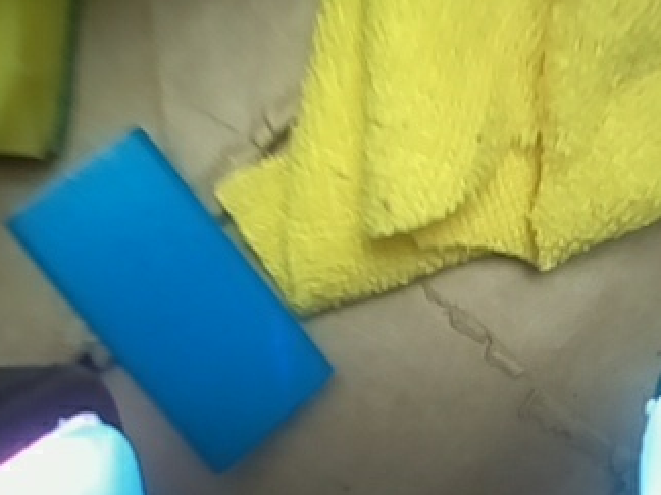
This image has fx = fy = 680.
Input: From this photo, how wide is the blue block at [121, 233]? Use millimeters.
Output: Maybe 28 mm.
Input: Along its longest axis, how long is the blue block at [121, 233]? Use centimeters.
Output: About 5.9 cm.
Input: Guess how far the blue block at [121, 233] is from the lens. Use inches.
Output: Its depth is about 4.7 in.
